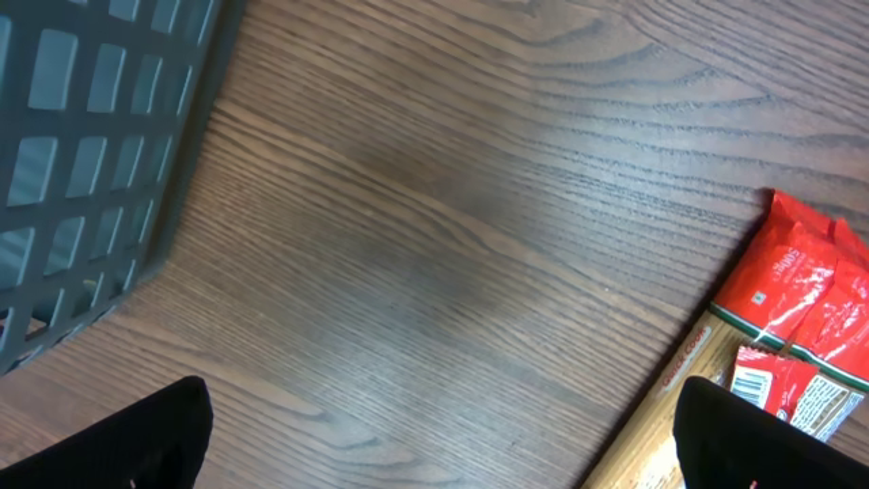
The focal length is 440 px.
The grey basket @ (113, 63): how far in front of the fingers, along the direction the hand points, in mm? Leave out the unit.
109
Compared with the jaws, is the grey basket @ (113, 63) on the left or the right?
left
